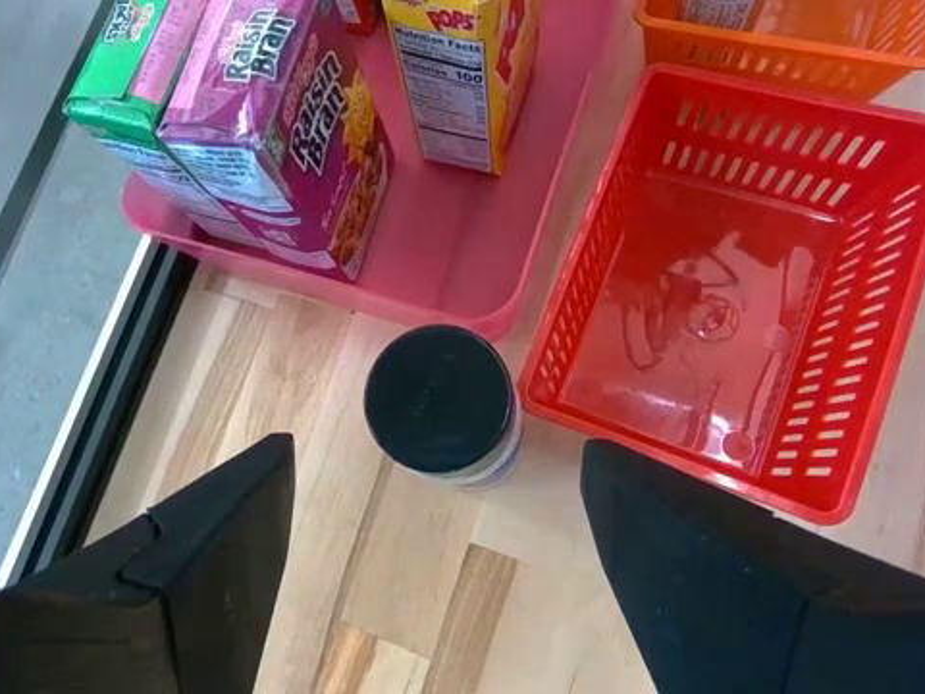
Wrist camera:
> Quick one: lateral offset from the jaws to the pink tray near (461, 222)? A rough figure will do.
3 cm right
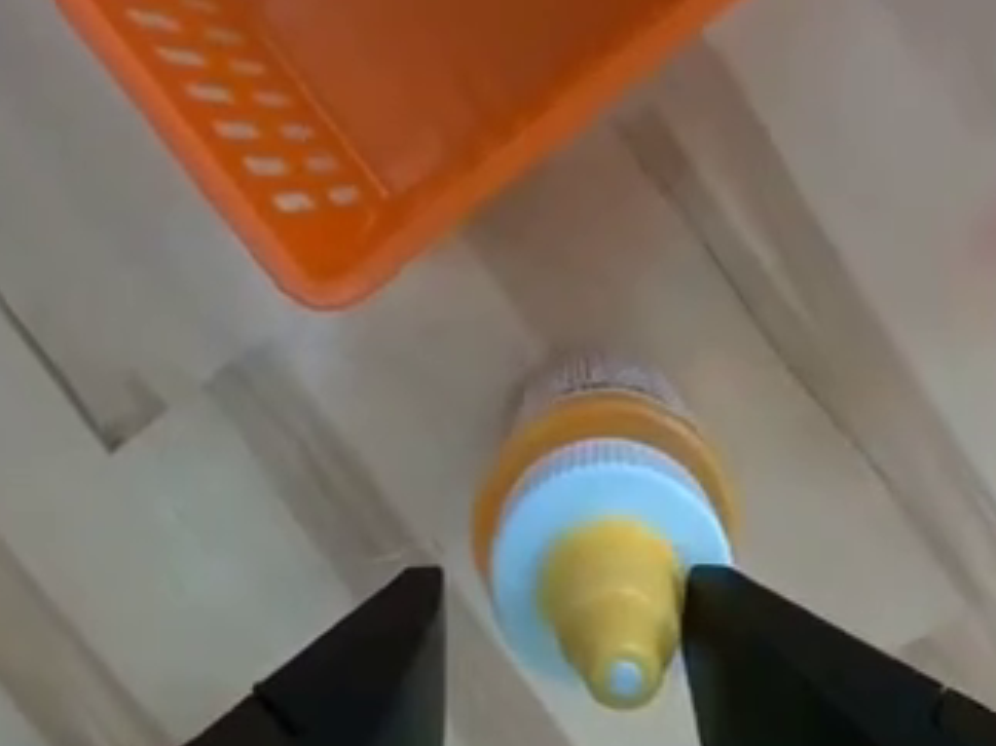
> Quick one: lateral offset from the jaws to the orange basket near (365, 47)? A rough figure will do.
4 cm left
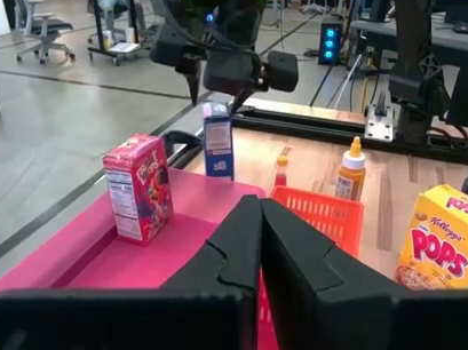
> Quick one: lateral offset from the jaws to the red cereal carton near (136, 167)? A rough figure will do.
11 cm left
